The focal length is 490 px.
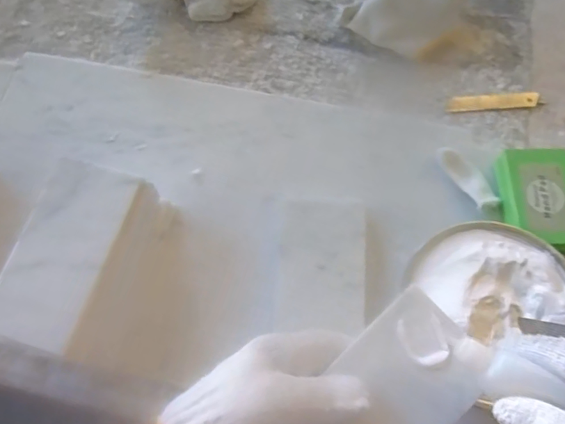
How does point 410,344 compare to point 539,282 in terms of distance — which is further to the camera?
point 539,282

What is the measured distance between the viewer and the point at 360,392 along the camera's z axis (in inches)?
11.67

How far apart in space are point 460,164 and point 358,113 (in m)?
0.120

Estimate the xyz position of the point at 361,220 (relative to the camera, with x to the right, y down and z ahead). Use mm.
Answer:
(73, 8, 458)

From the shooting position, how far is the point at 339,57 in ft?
1.828

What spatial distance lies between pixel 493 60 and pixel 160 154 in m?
0.373

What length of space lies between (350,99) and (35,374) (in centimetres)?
41.2

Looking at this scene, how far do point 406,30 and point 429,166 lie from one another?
0.531 ft

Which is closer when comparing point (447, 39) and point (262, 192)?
point (262, 192)

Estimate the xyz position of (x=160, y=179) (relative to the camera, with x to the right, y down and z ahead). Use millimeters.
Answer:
(-122, -33, 490)

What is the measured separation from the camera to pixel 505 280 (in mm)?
411

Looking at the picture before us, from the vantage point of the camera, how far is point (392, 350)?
313 millimetres

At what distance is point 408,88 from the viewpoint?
1.774 ft

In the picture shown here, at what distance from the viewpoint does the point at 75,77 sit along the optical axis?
1.771 feet

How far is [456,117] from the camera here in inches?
20.48

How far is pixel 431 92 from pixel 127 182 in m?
0.331

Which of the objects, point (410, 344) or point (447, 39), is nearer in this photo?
point (410, 344)

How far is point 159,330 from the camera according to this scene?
431 millimetres

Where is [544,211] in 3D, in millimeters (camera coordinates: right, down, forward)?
(231, -1, 440)

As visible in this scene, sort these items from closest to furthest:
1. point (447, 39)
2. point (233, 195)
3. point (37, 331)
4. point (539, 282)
1. point (37, 331)
2. point (539, 282)
3. point (233, 195)
4. point (447, 39)

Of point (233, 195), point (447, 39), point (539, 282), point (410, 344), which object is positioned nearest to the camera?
point (410, 344)

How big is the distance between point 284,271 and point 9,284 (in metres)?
0.223

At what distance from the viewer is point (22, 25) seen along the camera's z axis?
57.9 cm
